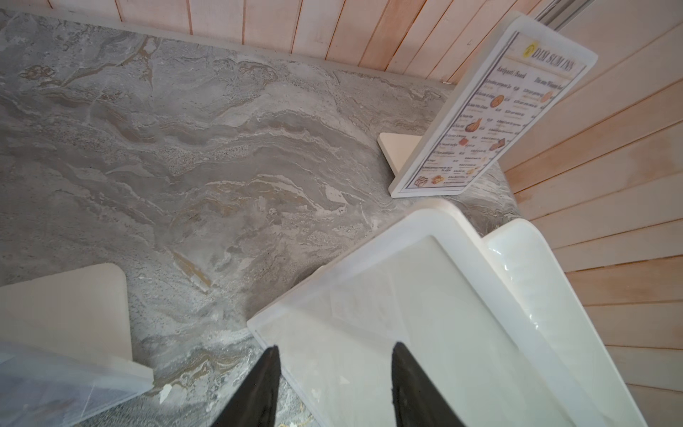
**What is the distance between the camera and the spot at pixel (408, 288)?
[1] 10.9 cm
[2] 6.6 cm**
1

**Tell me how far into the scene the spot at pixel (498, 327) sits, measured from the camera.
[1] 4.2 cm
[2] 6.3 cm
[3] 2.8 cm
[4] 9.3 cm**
4

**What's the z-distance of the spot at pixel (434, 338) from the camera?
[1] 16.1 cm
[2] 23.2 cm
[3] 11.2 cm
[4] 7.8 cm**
3

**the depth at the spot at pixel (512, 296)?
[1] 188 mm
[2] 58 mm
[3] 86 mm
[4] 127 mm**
3

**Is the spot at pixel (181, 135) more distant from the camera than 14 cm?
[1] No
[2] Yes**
2

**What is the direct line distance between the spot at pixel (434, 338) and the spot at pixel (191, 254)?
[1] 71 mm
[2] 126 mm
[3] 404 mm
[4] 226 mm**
4

